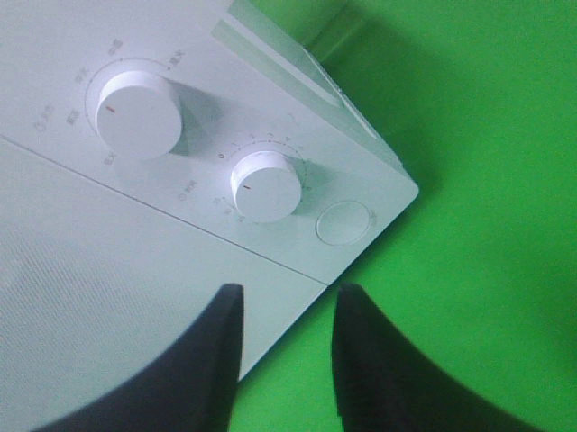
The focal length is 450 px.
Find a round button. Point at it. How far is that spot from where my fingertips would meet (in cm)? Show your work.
Where the fingertips would meet: pixel (289, 316), depth ≈ 12.0 cm
Round button: pixel (139, 121), depth ≈ 20.1 cm
Forward = object depth - fingertip depth = 20.1 - 12.0 = 8.1 cm
Right of the fingertips ≈ -6.6 cm
Down from the fingertips ≈ -6.6 cm
Total distance = sqrt(forward^2 + right^2 + down^2) = sqrt(8.1^2 + (-6.6)^2 + (-6.6)^2) = 12.4 cm
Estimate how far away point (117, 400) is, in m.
0.066
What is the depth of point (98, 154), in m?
0.221
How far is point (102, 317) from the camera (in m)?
0.279
